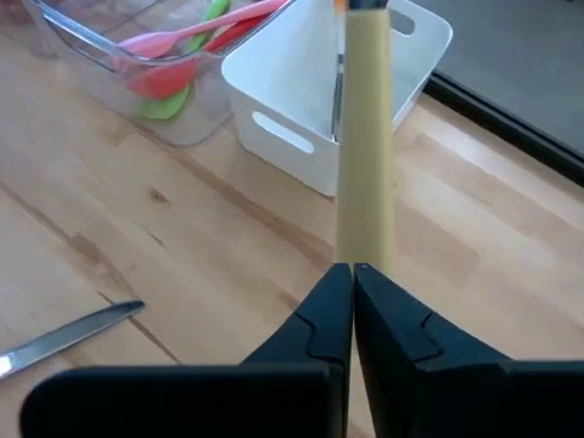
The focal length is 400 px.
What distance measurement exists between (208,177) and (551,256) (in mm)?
314

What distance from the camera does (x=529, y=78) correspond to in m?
1.77

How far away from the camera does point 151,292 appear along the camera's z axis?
302 mm

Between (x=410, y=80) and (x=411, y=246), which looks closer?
(x=411, y=246)

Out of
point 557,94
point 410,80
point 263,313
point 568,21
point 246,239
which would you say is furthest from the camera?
point 568,21

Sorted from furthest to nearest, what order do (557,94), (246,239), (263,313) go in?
1. (557,94)
2. (246,239)
3. (263,313)

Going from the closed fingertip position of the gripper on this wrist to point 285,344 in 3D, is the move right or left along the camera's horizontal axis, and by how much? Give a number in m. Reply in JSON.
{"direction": "left", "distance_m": 0.020}

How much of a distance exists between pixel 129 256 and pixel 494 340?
0.29 m

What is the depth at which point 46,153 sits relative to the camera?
0.36 m

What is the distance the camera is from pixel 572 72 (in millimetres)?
1818

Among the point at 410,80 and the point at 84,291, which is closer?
the point at 84,291

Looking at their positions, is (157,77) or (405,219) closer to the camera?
(405,219)

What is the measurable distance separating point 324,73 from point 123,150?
0.691ft

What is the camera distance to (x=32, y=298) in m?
0.29

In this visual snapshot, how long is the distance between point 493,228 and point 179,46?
361mm

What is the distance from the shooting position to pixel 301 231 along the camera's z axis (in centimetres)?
33.4

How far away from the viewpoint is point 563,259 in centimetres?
33.6

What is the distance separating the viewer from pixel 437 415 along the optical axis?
53 mm

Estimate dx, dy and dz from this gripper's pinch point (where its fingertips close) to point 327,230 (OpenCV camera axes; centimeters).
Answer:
(1.2, -0.8, 22.8)

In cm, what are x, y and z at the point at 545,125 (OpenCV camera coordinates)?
(110.0, -40.4, 162.5)

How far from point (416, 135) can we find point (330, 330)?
364 mm

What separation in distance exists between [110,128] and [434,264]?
0.32 meters

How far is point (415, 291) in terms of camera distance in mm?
314

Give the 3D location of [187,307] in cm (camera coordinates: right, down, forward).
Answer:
(-7.6, 6.5, 29.8)

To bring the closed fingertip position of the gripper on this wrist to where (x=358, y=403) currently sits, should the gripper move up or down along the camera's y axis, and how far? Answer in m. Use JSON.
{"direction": "down", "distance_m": 0.110}

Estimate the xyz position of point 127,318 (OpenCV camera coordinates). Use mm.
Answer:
(-117, 71, 292)

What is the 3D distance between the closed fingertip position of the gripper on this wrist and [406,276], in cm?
22.6
